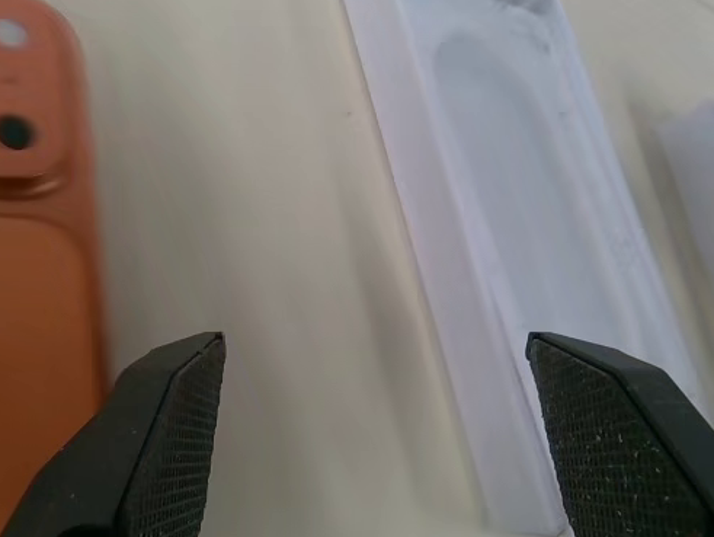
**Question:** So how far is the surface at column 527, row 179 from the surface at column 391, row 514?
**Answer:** They're about 132 millimeters apart.

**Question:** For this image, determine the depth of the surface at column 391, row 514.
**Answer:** The surface at column 391, row 514 sits about 141 millimeters away.

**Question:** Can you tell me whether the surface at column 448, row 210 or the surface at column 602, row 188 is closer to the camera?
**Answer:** The surface at column 448, row 210.

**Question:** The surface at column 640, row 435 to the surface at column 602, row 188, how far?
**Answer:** Looks like 192 millimeters.

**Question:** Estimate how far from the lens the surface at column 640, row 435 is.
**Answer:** It's about 69 millimeters away.

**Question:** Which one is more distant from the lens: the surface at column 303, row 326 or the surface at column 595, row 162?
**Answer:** Farther: the surface at column 595, row 162

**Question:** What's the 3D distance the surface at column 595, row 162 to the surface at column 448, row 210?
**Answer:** Roughly 108 millimeters.

